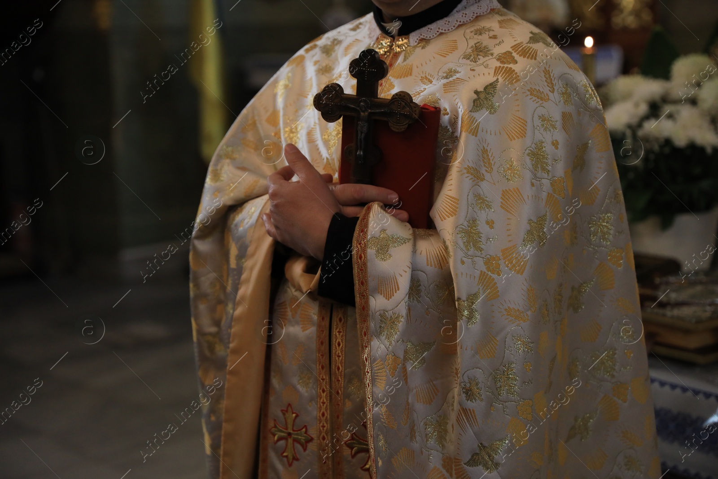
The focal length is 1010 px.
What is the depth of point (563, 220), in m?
1.213
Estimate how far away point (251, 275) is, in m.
1.332
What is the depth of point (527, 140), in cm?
119.8
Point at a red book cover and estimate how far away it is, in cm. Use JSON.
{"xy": [402, 162], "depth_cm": 121.3}
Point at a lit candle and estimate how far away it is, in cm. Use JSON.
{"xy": [588, 59], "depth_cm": 179.8}
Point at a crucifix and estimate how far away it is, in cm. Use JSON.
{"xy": [365, 111], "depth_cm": 121.0}
